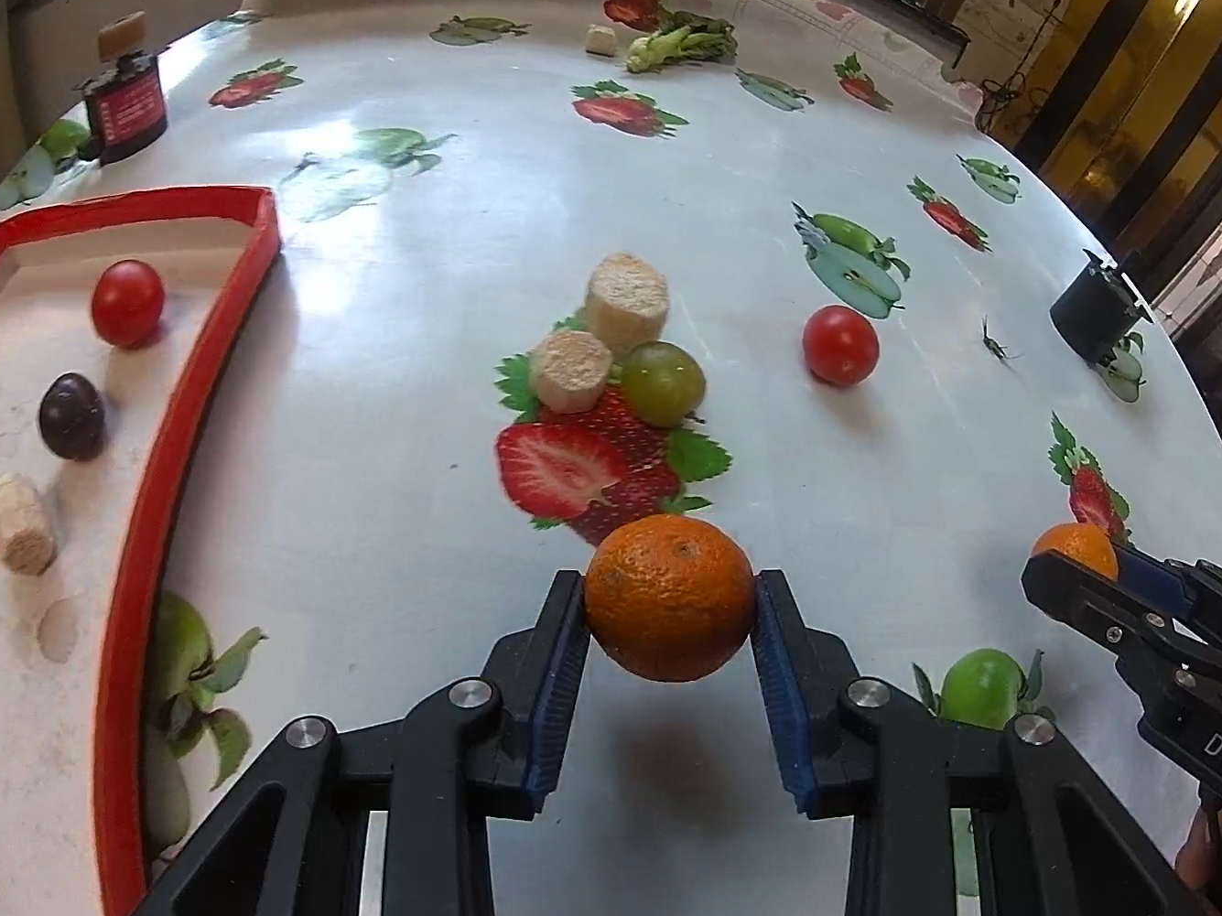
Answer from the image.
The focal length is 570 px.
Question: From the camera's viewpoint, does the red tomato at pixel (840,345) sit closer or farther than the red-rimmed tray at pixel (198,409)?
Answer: Farther.

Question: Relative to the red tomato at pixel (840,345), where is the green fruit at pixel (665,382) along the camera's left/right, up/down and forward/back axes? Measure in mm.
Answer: Left by 67 mm, down by 19 mm and back by 35 mm.

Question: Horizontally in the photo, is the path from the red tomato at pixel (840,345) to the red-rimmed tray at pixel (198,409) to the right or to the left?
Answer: Left.

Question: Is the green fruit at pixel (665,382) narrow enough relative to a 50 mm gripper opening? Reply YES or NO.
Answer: YES.

